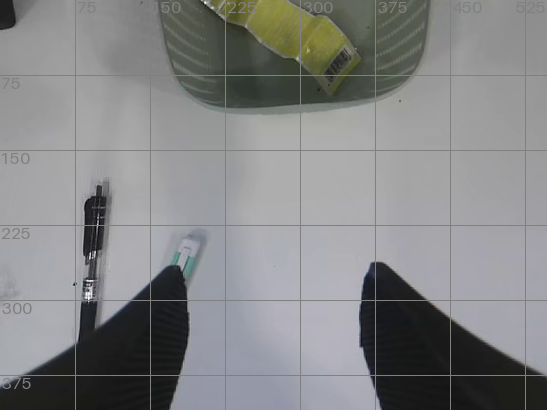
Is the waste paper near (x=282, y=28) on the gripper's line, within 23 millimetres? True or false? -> False
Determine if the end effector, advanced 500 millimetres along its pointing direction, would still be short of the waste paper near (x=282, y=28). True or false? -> False
